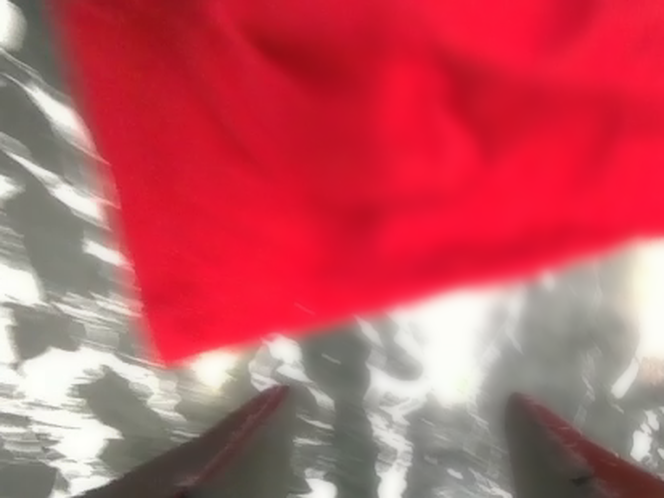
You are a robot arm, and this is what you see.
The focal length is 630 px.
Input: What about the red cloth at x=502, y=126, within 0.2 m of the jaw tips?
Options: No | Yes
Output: Yes
